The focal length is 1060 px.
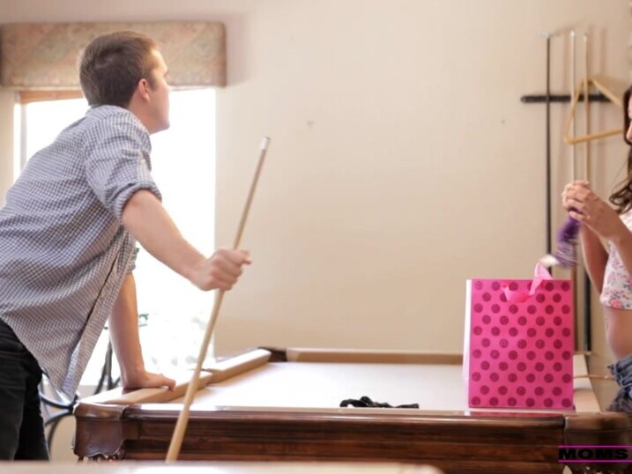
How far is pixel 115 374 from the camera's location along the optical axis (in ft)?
17.2

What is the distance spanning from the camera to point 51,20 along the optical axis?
5343 millimetres

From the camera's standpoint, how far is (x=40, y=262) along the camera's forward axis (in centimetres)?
201

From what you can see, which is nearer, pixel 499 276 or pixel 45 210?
pixel 45 210

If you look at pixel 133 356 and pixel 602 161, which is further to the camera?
pixel 602 161

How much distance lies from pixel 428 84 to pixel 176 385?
9.97 feet

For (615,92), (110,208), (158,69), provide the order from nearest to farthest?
(110,208) → (158,69) → (615,92)

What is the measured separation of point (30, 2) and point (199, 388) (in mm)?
3379

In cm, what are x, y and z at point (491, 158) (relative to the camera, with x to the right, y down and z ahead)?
(84, -38, 505)

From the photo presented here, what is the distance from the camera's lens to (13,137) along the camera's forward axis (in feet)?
17.7

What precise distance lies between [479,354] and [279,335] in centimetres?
306

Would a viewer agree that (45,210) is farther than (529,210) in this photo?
No

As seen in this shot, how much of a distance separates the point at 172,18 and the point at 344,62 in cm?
89

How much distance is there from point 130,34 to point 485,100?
3.02 metres

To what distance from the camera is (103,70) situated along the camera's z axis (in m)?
2.23

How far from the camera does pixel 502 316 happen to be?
2.13m

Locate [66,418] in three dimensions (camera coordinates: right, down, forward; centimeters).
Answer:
(-124, 90, 525)

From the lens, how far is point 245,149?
5209mm

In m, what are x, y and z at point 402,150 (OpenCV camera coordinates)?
(0.42, -0.42, 5.13)

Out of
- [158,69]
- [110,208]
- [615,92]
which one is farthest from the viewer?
[615,92]

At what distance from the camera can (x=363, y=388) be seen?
105 inches

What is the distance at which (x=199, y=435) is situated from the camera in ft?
6.67

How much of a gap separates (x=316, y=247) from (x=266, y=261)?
0.83 feet
